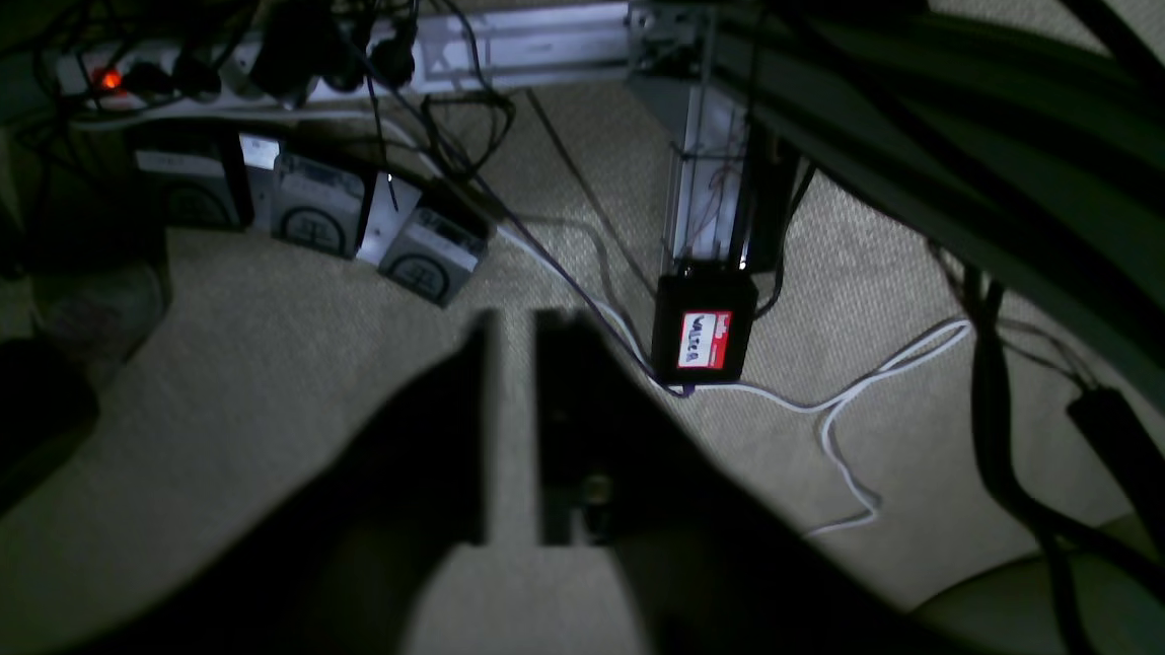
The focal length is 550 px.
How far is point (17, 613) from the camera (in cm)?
110.9
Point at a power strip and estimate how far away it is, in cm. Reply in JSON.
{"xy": [165, 59], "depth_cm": 42.6}
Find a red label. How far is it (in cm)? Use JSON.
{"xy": [705, 339], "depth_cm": 59.3}
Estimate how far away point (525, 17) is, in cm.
43.4
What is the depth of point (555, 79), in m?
0.475
